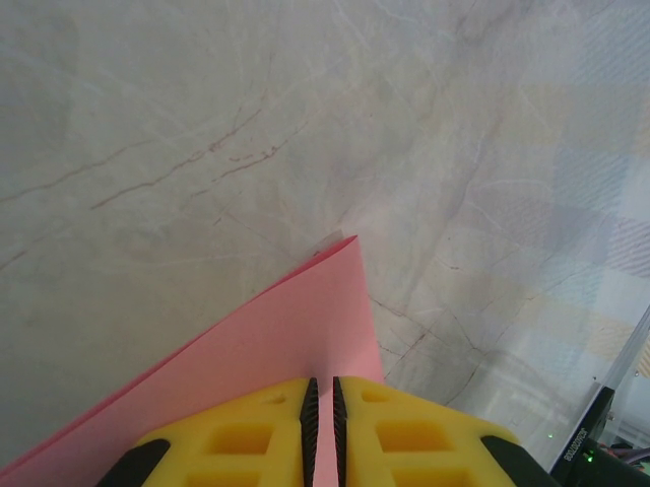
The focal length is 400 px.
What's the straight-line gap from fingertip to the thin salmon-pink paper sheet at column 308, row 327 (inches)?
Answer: About 0.7 in.
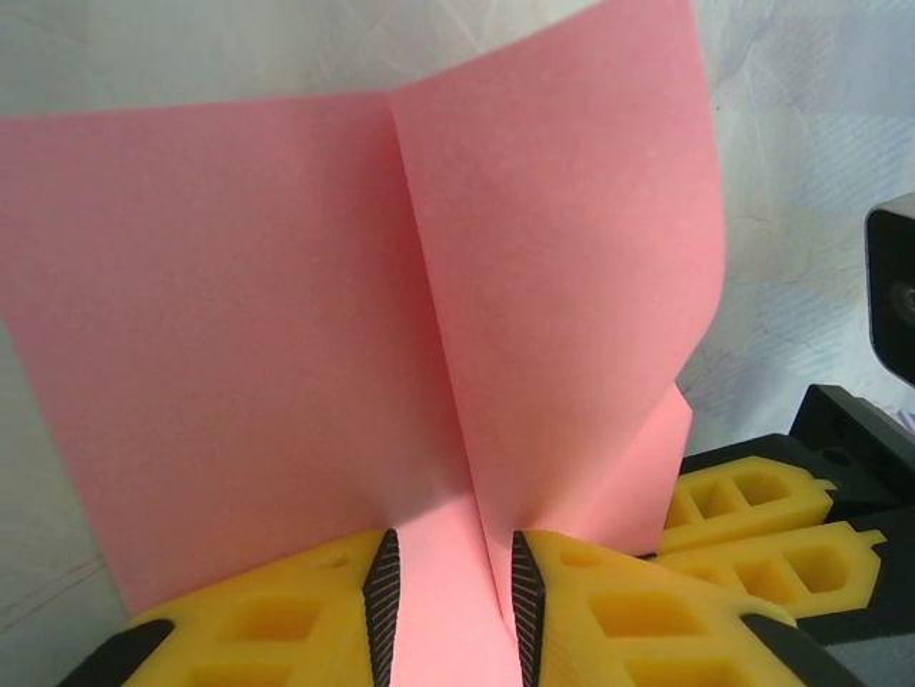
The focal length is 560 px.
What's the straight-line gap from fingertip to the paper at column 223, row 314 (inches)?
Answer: About 2.2 in.
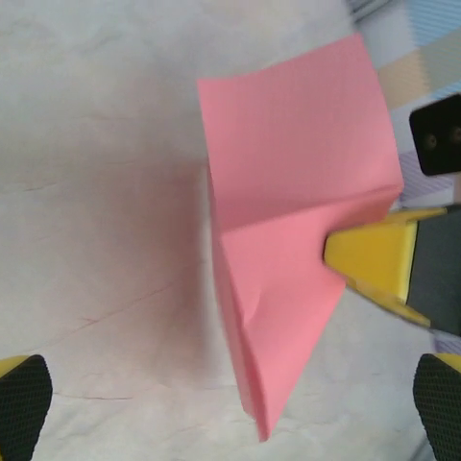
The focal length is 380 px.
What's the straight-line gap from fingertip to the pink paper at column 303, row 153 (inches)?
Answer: About 4.7 in.
